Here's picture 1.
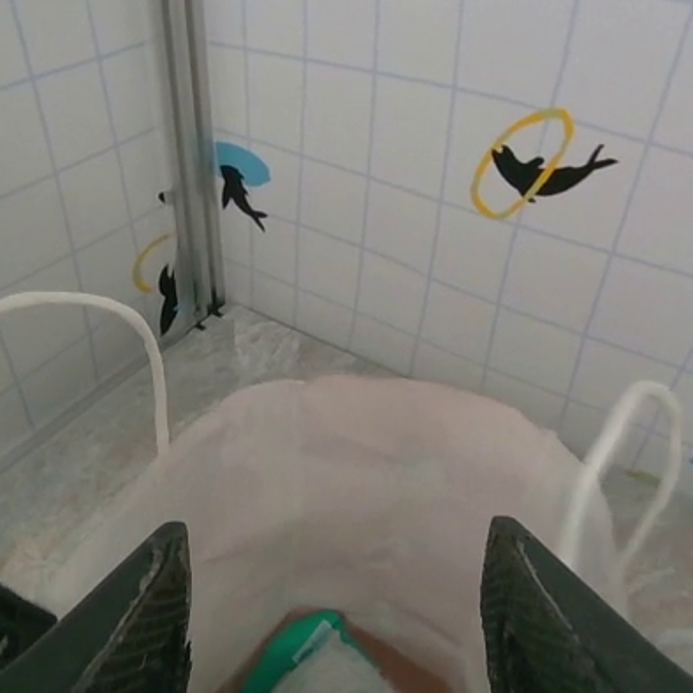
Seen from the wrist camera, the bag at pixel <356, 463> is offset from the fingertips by 0.010 m right.
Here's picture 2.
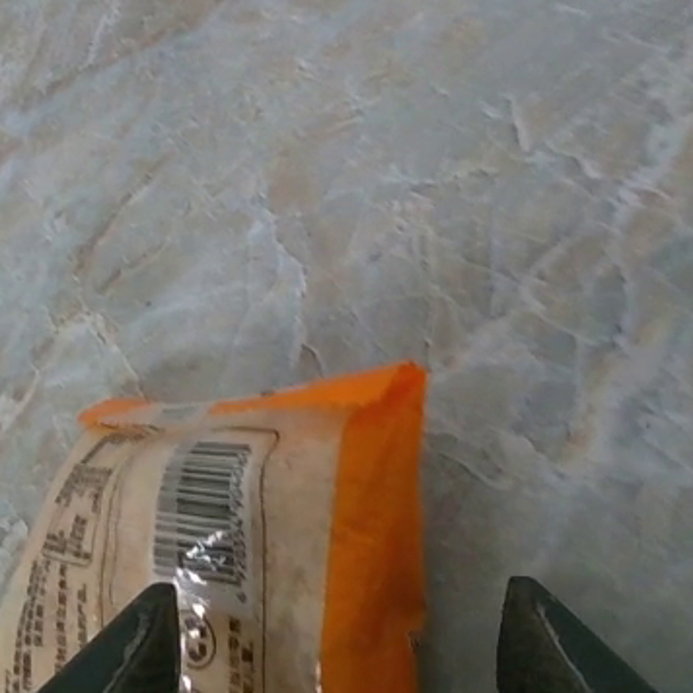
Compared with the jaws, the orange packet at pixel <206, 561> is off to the left.
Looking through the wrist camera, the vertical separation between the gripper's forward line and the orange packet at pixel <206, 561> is 0.004 m up.
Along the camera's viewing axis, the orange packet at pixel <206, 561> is 0.099 m out.
